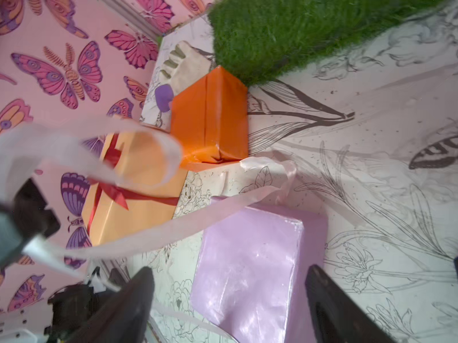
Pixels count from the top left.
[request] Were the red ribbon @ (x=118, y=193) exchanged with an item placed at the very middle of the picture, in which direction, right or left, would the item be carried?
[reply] left
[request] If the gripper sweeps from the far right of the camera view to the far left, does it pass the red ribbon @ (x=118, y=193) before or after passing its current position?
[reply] after
